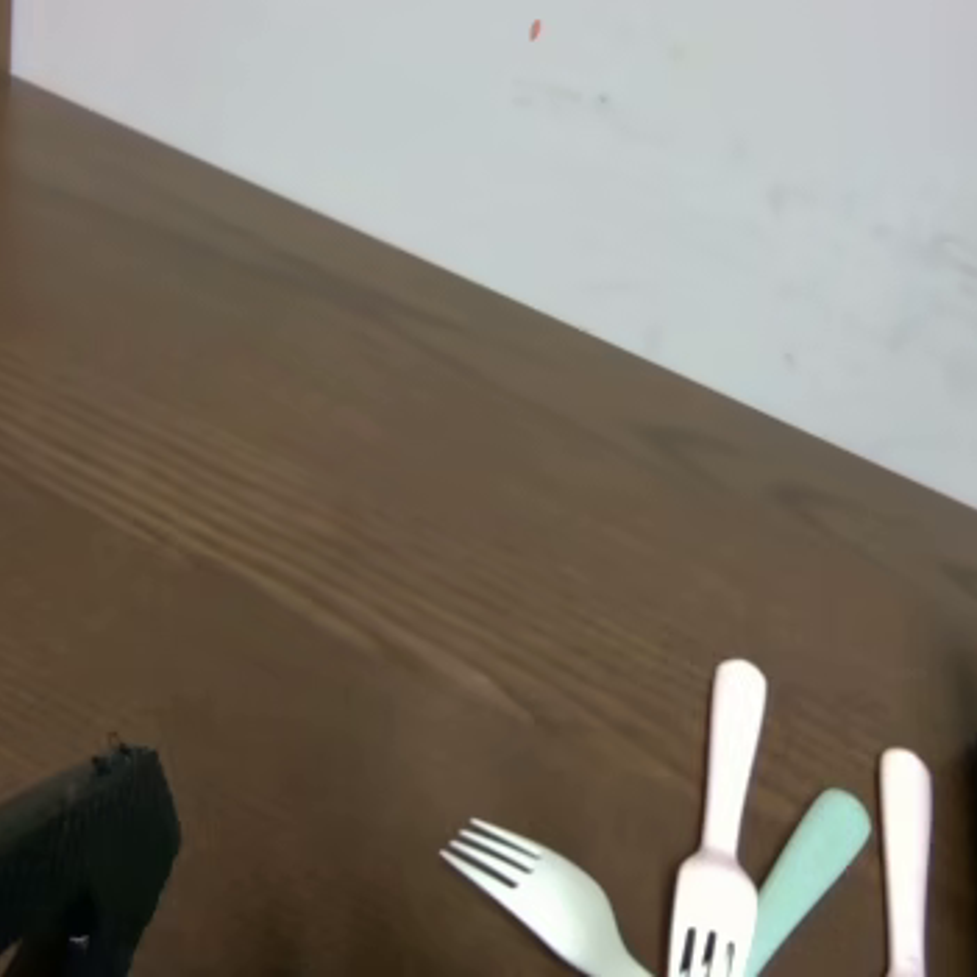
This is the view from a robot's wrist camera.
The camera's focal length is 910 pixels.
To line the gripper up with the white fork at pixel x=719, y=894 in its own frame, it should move 4.5 cm right and 18.5 cm down.
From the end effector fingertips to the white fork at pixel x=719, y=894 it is 23.5 cm.
